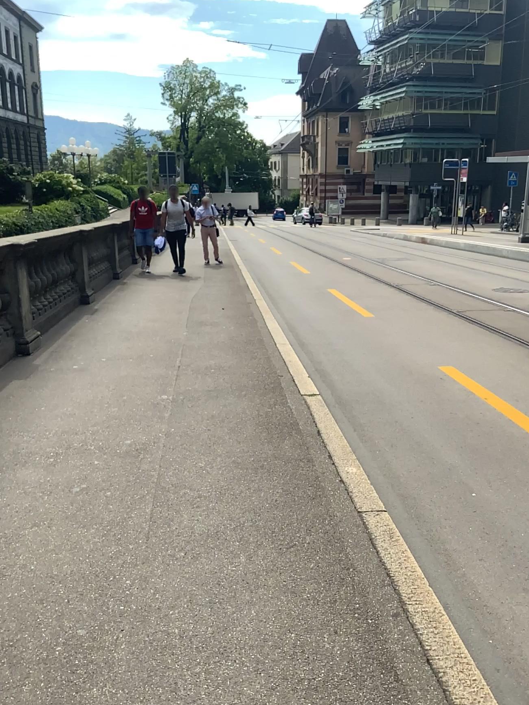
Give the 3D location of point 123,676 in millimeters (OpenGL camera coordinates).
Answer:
(-430, -989, -2025)

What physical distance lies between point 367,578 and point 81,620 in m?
1.06

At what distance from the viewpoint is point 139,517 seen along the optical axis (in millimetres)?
2962

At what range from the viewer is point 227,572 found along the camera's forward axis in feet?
8.42

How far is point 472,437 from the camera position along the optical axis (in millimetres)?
4173

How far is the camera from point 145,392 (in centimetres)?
468

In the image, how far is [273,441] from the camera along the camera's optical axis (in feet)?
12.7

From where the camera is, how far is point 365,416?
14.8ft

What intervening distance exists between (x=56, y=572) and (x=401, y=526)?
156 centimetres

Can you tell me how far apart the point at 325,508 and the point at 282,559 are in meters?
0.51

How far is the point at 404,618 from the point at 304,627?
14.2 inches

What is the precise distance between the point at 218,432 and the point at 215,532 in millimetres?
1160

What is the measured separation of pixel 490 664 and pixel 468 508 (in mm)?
1134

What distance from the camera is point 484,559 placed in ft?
9.37

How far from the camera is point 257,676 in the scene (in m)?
2.04

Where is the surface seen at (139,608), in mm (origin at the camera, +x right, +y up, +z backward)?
(-443, -906, -2334)

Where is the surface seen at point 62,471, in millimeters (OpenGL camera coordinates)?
(-1039, -614, -3389)

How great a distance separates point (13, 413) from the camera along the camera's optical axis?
4.27 metres
